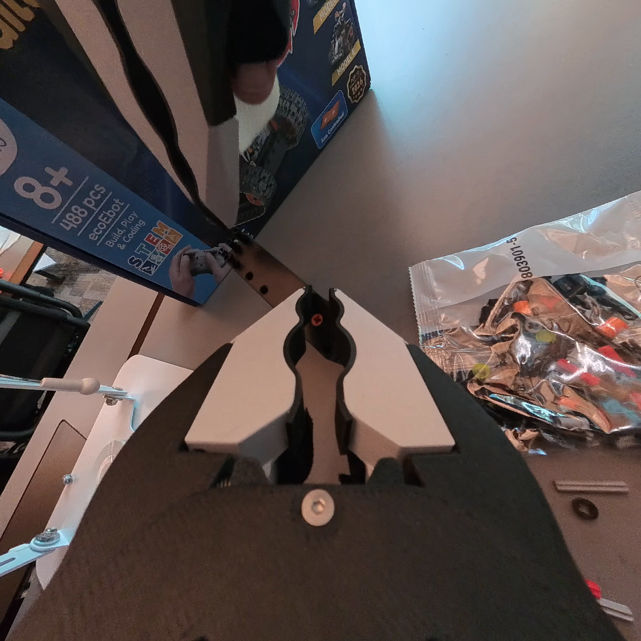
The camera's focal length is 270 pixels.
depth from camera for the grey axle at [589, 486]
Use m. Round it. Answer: ~0.12 m
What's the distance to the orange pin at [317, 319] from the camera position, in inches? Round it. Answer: ~6 in
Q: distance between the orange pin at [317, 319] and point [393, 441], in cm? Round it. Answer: ~9 cm
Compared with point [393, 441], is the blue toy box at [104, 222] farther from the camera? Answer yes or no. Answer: Yes
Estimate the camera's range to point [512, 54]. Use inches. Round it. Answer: ~9 in
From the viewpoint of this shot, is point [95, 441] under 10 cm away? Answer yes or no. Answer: No
